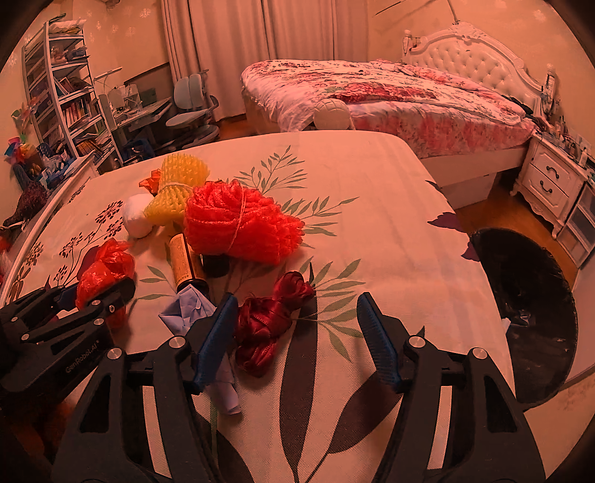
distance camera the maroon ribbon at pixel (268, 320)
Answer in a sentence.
In this image, the depth of the maroon ribbon at pixel (268, 320) is roughly 118 mm.
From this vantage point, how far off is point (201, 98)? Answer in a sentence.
The depth of point (201, 98) is 1880 mm.
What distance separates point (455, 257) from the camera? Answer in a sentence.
The camera is separated from point (455, 257) by 159 mm.
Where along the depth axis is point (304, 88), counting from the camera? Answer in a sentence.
Along the camera's viewing axis, point (304, 88) is 600 mm out.
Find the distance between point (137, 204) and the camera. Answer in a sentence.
The camera sees point (137, 204) at a depth of 187 mm.
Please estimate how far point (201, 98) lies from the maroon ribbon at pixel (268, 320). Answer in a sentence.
The direct distance between point (201, 98) and the maroon ribbon at pixel (268, 320) works out to 2514 mm.
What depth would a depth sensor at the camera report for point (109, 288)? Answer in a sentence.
From where the picture was taken, point (109, 288) is about 118 mm away.
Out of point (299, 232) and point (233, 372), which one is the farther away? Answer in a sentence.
Between point (299, 232) and point (233, 372), the greater distance from the camera belongs to point (299, 232).
